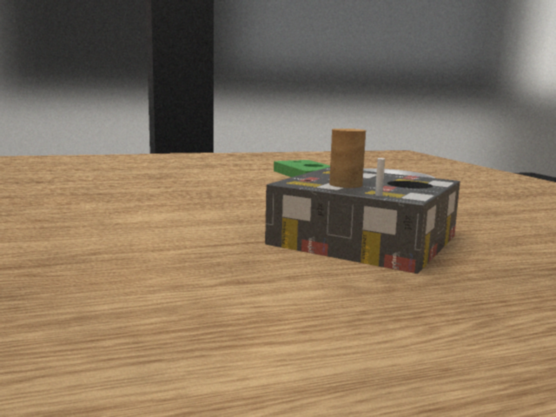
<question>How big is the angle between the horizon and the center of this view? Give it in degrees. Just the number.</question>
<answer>13</answer>
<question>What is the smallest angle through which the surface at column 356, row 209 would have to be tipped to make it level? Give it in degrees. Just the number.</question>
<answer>90</answer>
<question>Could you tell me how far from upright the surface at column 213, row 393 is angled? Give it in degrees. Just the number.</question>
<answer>90</answer>
